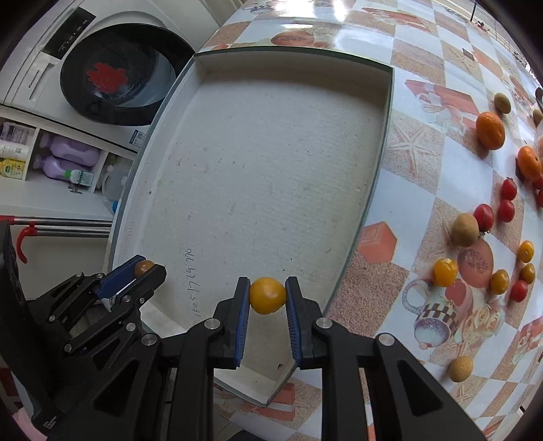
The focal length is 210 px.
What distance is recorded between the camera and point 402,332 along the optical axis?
0.129 m

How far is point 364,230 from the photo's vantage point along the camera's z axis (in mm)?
145

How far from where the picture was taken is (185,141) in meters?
0.197

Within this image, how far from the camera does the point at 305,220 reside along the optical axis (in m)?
0.155

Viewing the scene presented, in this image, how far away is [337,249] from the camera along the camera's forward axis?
0.147 m

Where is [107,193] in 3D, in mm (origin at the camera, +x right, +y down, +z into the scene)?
(-719, -175, 735)

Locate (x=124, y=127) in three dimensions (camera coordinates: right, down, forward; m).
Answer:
(-0.596, -0.440, 0.644)

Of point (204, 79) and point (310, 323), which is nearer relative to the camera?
point (310, 323)

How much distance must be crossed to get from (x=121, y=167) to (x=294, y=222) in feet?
3.146

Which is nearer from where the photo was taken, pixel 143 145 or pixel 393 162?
pixel 393 162

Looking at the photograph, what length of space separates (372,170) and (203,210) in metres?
0.148

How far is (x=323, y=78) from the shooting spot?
0.153 meters

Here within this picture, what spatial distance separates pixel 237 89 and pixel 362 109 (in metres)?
0.128

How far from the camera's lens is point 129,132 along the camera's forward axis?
2.241ft

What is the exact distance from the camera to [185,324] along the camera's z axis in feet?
0.607

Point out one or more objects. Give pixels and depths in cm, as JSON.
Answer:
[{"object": "yellow tomato", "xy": [267, 295], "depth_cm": 10.9}]

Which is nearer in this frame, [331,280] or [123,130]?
[331,280]

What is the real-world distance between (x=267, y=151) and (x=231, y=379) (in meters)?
0.198
